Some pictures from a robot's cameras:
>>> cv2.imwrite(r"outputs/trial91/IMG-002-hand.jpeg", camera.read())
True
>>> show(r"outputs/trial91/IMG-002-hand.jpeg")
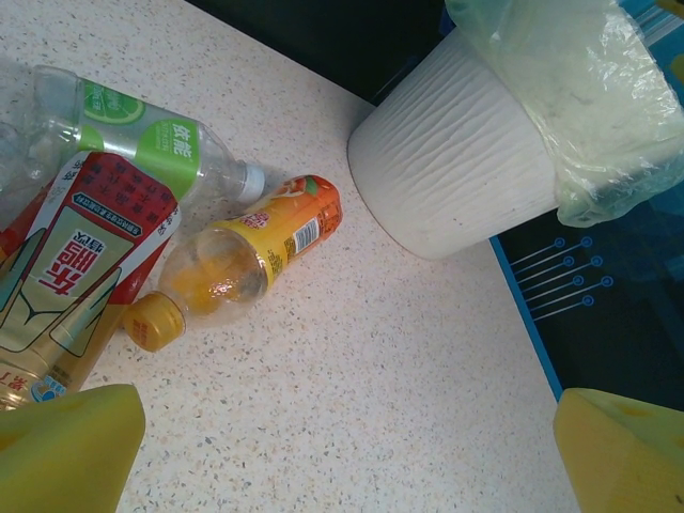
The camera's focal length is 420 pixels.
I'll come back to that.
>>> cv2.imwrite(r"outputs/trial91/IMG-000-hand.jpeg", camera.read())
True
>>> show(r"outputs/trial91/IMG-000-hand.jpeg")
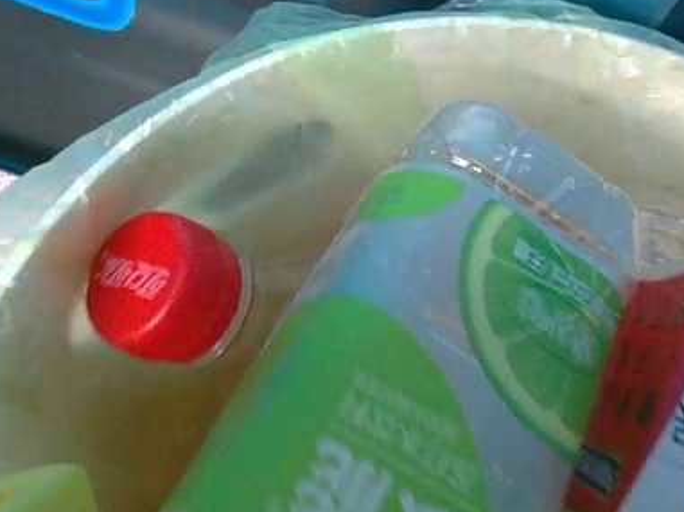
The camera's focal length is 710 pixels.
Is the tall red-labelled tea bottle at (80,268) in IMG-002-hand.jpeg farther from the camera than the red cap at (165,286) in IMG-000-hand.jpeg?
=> yes
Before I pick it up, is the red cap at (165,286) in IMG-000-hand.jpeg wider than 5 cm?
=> no
